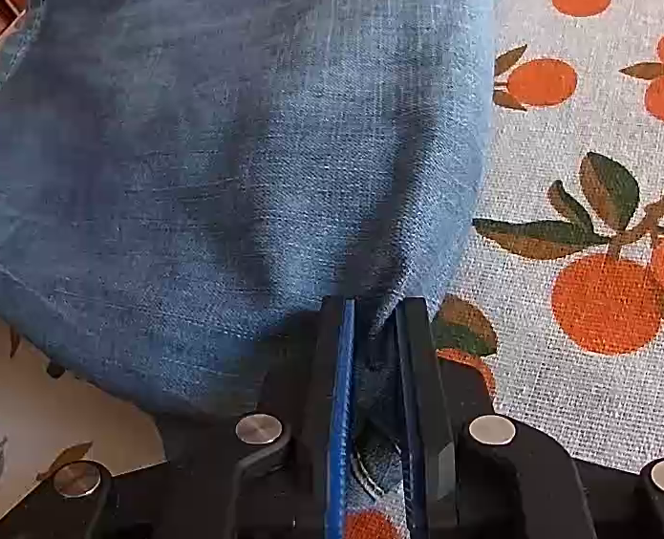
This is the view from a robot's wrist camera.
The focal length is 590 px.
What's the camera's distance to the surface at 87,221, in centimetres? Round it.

17cm.

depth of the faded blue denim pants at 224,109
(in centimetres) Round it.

17cm.

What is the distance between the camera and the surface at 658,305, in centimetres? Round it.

12cm.

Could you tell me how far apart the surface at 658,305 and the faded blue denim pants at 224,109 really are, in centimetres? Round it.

13cm.

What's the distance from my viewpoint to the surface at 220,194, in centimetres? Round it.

16cm.

